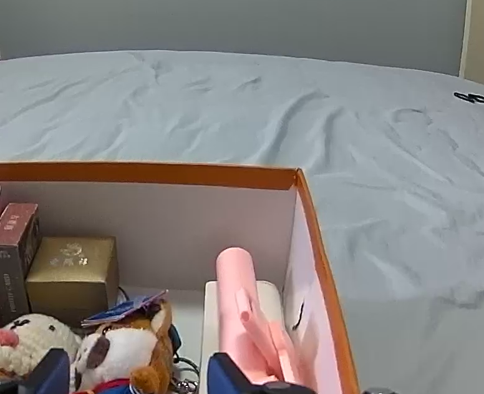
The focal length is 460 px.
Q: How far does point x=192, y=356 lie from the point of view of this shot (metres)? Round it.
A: roughly 0.31 m
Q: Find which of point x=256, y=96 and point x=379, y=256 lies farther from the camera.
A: point x=256, y=96
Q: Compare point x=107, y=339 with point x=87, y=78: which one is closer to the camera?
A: point x=107, y=339
